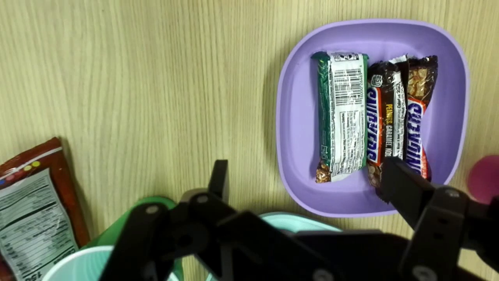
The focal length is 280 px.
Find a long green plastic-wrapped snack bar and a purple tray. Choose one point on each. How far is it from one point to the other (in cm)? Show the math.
Long green plastic-wrapped snack bar: pixel (342, 72), depth ≈ 25.7 cm
Purple tray: pixel (383, 38), depth ≈ 27.5 cm
Offset across the image ≈ 5.9 cm
Depth offset = 27.5 - 25.7 = 1.8 cm
Total distance = √(offset across the image² + depth offset²) = √(5.9² + 1.8²) = 6.2 cm
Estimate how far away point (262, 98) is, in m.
0.280
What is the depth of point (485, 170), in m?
0.306
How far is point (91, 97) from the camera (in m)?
0.264
